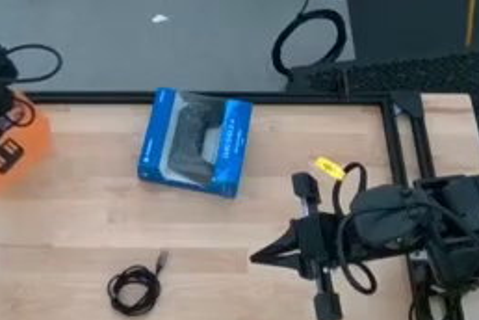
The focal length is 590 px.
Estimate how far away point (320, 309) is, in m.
0.672
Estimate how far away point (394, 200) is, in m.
0.598
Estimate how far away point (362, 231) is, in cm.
67.3
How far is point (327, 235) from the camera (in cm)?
64.3
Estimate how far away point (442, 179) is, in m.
0.651
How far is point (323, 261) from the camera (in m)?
0.637
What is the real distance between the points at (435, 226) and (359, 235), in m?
0.083
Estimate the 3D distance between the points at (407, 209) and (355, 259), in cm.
11.6
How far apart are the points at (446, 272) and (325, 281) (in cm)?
31.5
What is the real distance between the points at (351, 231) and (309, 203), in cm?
7.2
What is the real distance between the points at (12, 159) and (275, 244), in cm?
47.3
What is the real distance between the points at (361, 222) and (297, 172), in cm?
9.6
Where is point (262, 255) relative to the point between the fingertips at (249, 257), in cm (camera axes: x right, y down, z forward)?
1.4, -0.4, -1.5
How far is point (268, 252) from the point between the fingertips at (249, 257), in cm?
2.8
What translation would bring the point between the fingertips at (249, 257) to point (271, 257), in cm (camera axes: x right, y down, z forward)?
2.4, -0.3, -2.3
